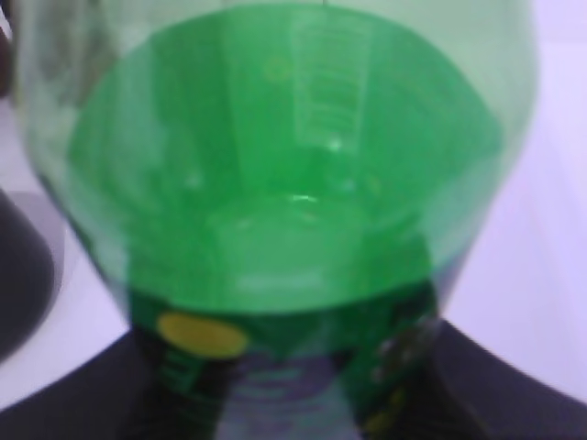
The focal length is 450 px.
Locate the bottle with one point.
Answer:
[284,164]

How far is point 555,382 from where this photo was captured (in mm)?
154

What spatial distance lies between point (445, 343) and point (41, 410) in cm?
6.4

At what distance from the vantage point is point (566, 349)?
160 millimetres

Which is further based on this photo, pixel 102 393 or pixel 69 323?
pixel 69 323

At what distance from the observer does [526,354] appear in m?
0.160

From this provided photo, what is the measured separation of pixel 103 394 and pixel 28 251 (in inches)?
5.46

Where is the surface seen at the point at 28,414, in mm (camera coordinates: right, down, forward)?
(-35, 28, 60)

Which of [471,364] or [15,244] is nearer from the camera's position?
[471,364]

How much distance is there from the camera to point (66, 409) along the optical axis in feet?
0.201

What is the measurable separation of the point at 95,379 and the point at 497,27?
13.75 inches

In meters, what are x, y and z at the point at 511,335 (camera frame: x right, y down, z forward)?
(0.079, 0.048, 0.165)

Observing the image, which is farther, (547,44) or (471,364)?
(547,44)

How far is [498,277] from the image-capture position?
0.182 m

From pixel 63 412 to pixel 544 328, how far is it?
163 millimetres

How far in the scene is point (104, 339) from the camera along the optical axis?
0.583 ft

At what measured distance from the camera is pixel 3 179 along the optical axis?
0.248 meters

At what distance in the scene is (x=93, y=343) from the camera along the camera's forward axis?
0.176m
